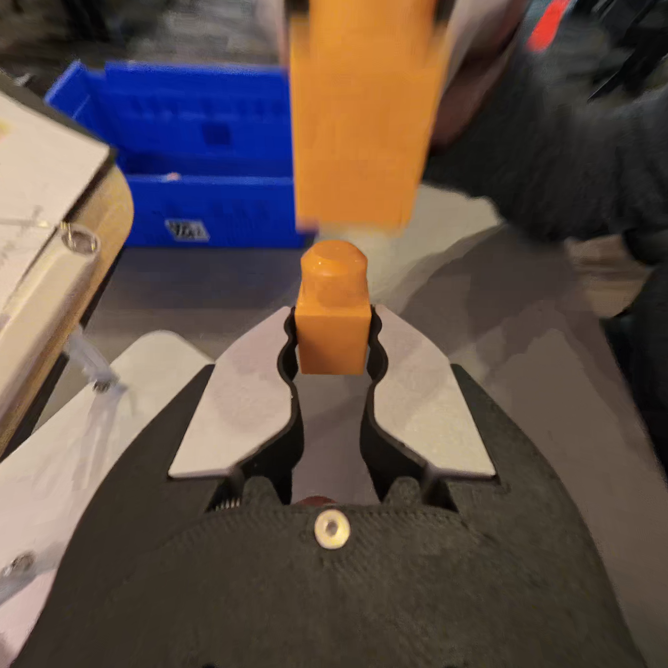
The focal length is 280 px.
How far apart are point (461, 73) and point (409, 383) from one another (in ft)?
0.549

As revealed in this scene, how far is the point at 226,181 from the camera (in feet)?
0.843

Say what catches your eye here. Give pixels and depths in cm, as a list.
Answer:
- blue bin [188,151]: 42.3 cm
- grey table [488,325]: 31.7 cm
- small orange block [332,343]: 11.9 cm

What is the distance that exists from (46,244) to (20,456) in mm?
235

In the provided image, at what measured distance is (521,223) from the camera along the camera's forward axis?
32.2cm

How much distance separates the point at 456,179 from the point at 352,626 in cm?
31.1

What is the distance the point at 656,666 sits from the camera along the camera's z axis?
0.199 meters

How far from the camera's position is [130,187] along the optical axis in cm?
26.1

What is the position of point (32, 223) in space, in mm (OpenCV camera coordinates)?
(-129, -47, 120)

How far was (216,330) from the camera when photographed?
0.302 meters

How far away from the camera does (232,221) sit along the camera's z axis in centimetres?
30.6

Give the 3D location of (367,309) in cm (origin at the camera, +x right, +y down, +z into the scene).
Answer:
(1.4, -1.0, 11.3)

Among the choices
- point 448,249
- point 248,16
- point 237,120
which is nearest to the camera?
point 448,249

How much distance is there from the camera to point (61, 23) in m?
2.190

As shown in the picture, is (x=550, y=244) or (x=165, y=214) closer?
(x=165, y=214)

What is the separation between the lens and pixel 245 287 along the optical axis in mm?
327

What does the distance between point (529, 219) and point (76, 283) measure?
15.52 inches

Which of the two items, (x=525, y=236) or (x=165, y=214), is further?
(x=525, y=236)
